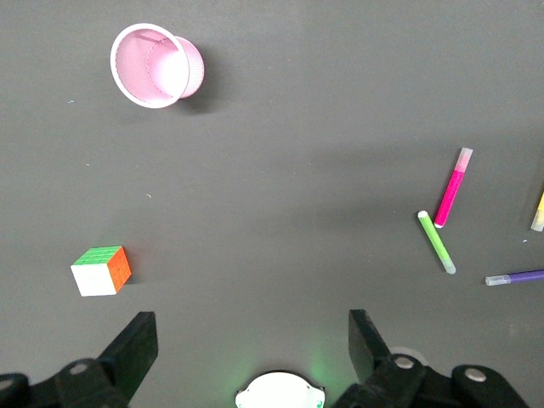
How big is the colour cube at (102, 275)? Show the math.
Physical size ≈ 9.1 cm
Opposite edges: (93, 247), (109, 295)
Size in pixels = √((109 - 93)² + (295 - 247)²) = 51 px
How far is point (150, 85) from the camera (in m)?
0.454
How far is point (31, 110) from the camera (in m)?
0.494
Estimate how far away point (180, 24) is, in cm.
44.5
